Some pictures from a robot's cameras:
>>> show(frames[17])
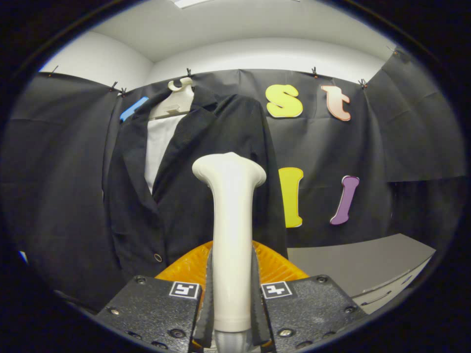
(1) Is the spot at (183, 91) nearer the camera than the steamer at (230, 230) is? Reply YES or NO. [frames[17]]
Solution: NO
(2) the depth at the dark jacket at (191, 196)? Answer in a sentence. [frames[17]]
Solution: It's about 276mm away.
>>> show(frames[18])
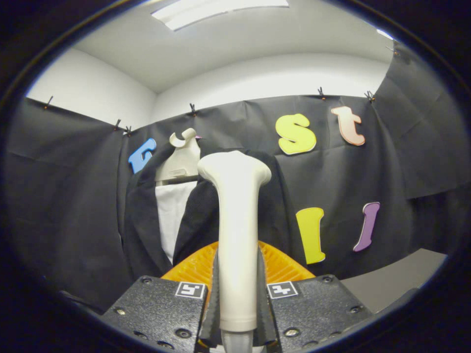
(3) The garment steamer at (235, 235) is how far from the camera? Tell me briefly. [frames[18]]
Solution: About 112mm from the camera.
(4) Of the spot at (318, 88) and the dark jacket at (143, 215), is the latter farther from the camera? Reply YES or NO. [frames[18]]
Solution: NO
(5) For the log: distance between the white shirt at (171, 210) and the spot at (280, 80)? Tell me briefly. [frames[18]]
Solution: ~1416mm
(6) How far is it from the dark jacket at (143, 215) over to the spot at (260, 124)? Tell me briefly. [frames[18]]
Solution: Just about 732mm.
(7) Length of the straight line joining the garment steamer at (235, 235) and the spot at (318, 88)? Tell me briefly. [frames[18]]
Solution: Just about 1144mm.
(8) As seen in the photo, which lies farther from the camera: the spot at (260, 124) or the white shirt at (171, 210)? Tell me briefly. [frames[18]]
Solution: Looks like the spot at (260, 124).
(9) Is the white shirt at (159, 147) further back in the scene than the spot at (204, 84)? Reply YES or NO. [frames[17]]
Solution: NO
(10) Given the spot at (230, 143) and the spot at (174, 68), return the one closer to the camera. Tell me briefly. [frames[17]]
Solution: The spot at (230, 143).
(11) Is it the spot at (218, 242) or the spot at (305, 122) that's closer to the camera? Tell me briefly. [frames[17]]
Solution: The spot at (218, 242), I think.
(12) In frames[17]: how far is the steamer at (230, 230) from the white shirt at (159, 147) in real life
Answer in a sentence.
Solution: It's about 280mm.
